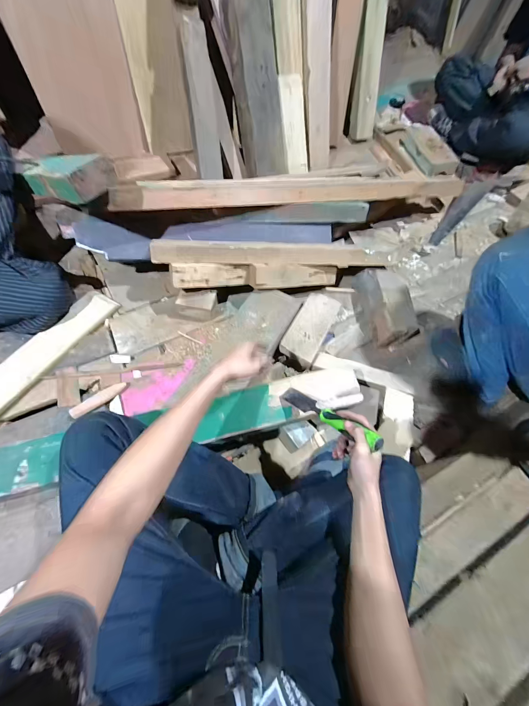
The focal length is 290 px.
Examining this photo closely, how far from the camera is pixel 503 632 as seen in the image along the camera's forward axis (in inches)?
21.09

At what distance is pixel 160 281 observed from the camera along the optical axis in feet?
3.308

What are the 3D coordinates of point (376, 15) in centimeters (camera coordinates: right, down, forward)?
(48.1, -144.8, 124.7)

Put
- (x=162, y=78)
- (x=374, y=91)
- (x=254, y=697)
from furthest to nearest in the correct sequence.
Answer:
(x=374, y=91), (x=162, y=78), (x=254, y=697)

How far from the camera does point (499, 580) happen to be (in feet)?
1.864

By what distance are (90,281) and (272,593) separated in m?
1.029

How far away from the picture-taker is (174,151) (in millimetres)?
1351

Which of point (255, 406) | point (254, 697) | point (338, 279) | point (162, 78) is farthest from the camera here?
point (162, 78)

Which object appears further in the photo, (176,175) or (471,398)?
(176,175)

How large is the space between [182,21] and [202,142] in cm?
31.9

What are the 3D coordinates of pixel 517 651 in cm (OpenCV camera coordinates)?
(45.6, 53.8, 52.5)

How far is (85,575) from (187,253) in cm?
75.3

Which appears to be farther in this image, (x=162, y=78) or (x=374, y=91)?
(x=374, y=91)

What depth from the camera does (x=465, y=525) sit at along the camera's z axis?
61.3 cm

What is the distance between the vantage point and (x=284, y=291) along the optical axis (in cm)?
93.2

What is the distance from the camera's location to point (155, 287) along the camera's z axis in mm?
995

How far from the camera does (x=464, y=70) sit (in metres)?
1.421

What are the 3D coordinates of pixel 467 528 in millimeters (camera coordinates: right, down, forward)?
(426, 368, 610)

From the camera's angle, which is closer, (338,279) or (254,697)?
(254,697)

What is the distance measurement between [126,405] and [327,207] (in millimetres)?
859

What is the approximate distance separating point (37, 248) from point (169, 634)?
1.192 m

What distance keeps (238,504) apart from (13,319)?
81.4 centimetres

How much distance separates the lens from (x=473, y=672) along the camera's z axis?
20.30 inches
